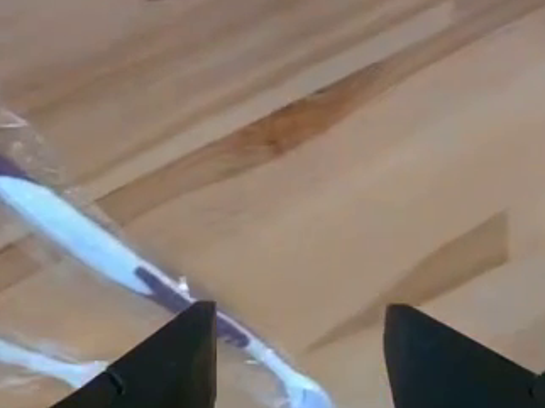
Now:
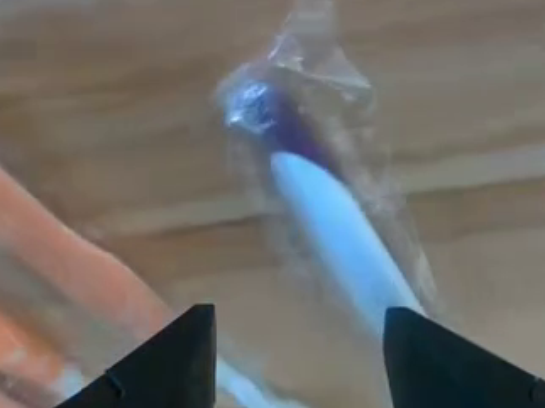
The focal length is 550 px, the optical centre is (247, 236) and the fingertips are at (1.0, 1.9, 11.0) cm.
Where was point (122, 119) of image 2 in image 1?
out of view
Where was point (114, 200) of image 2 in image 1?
out of view
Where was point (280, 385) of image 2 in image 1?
[73, 352]
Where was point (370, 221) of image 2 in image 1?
[81, 211]
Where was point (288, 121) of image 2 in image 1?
out of view
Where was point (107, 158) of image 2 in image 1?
out of view
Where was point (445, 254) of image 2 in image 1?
[140, 228]
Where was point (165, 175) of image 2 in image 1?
out of view
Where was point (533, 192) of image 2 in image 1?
[169, 173]
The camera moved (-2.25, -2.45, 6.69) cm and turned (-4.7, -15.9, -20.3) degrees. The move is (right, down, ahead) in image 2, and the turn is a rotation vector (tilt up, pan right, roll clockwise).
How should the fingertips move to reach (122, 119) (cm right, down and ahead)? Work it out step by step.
Match in image 1: out of view, so can't triangulate
Estimated depth: about 9.6 cm
Right of the camera = (x - centre x) * depth / focal length = (122 - 247) * 9.6 / 550 = -2.2 cm
Down from the camera = (y - centre y) * depth / focal length = (119 - 236) * 9.6 / 550 = -2.0 cm
From the fingertips = (right, down, depth) - fingertips = (-2.2, -2.0, 9.6) - (1.0, 1.9, 11.0) = (-3.2, -3.9, -1.4) cm
If I closed now, would that point be between the fingertips? no
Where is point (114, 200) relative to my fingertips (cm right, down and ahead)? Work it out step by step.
Match in image 1: out of view, so can't triangulate
Estimated depth: about 10.5 cm
Right of the camera = (x - centre x) * depth / focal length = (114 - 247) * 10.5 / 550 = -2.5 cm
Down from the camera = (y - centre y) * depth / focal length = (200 - 236) * 10.5 / 550 = -0.7 cm
From the fingertips = (right, down, depth) - fingertips = (-2.5, -0.7, 10.5) - (1.0, 1.9, 11.0) = (-3.5, -2.6, -0.5) cm
If I closed now, would that point be between the fingertips? no
